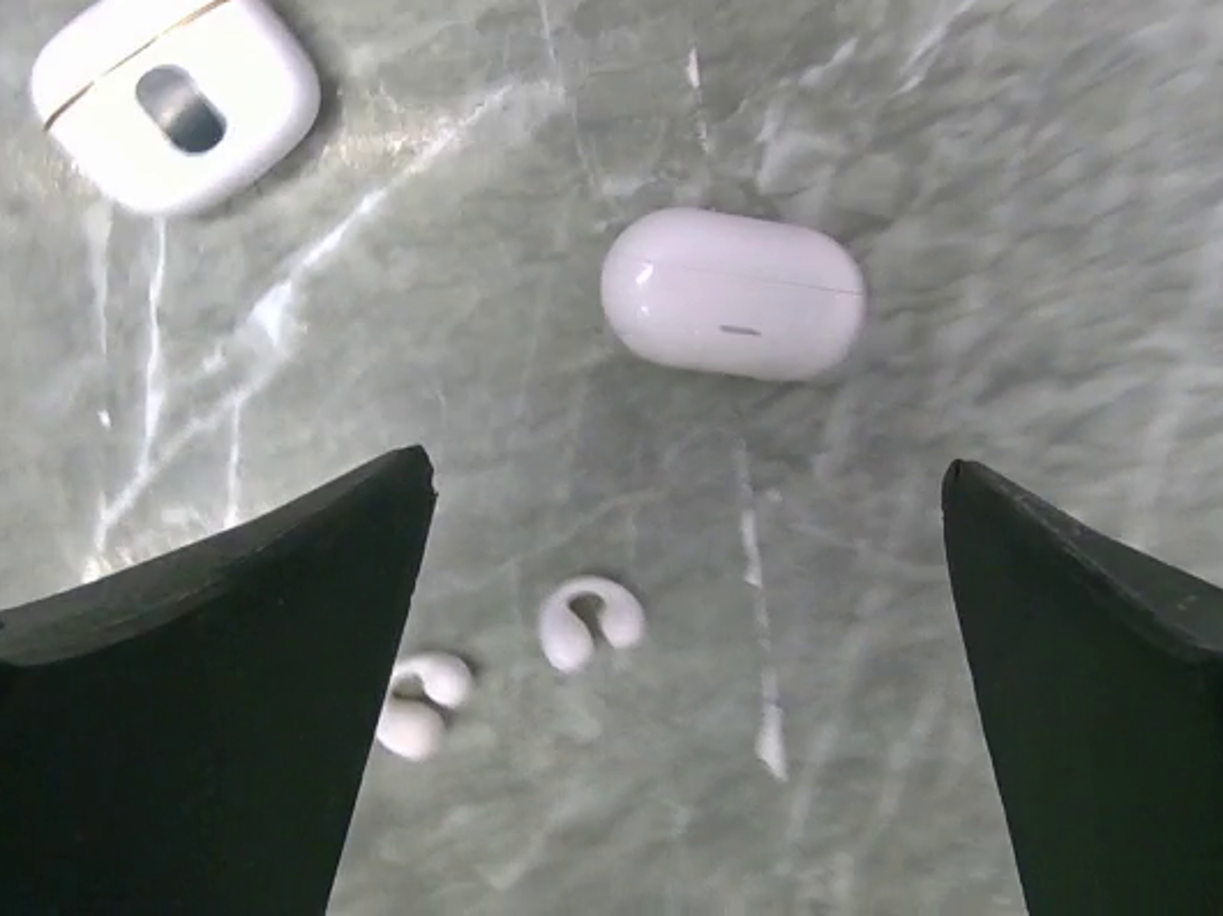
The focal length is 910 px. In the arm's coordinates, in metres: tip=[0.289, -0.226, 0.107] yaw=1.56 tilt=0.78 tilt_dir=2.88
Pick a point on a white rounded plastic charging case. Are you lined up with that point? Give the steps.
White rounded plastic charging case: pixel (178, 86)
Going straight down, the gripper lands at: (618, 388)
Gap right in the picture ~ -0.096 m
Gap up in the picture ~ 0.070 m
Picture right, in the arm's axes = (cos(yaw), sin(yaw)) = (cos(1.56), sin(1.56)) = (0.011, 1.000)
Picture up, in the arm's axes = (-sin(yaw), cos(yaw)) = (-1.000, 0.011)
Move = gap right * picture right + gap up * picture up = -0.096 * (0.011, 1.000) + 0.070 * (-1.000, 0.011) = (-0.071, -0.095) m
Target = tip + move = (0.289, -0.226) + (-0.071, -0.095) = (0.218, -0.321) m
Length of the move = sqrt((-0.071)**2 + (-0.095)**2) = 0.119 m
Lined up (within 0.02 m)? 0.119 >= 0.02, so no
